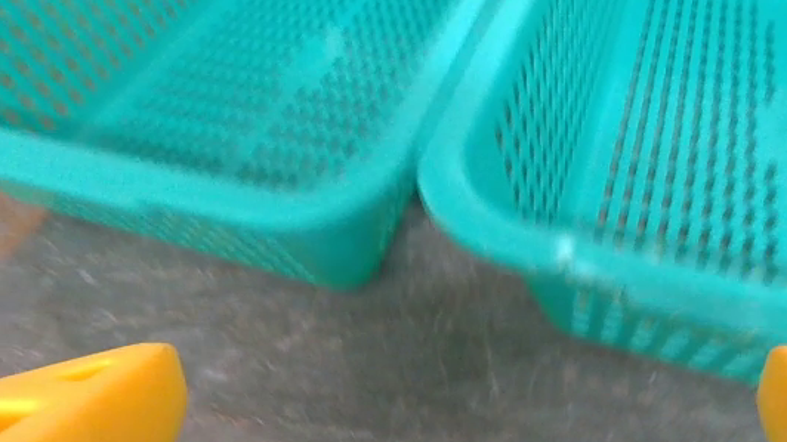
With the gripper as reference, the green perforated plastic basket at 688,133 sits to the right.
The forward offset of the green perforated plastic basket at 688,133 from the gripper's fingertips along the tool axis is 208 millimeters.
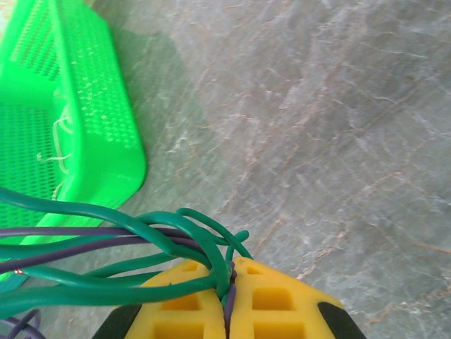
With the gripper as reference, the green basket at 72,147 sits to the left.
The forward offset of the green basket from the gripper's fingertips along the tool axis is 138 millimeters.
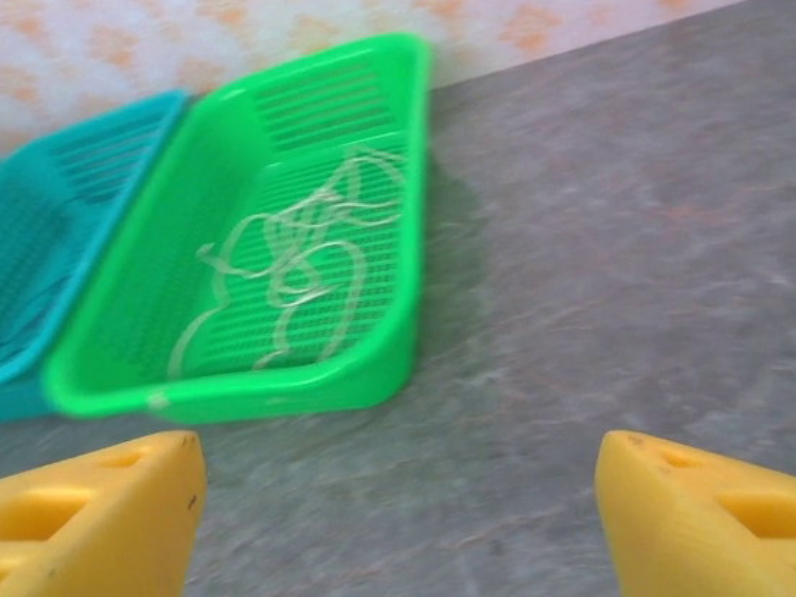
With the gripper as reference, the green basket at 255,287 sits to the left.
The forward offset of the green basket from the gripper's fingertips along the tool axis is 357 millimeters.
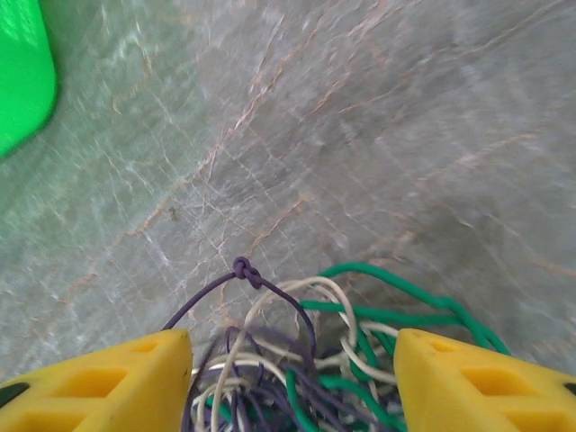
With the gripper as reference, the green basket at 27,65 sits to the left.
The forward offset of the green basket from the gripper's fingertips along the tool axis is 140 millimeters.
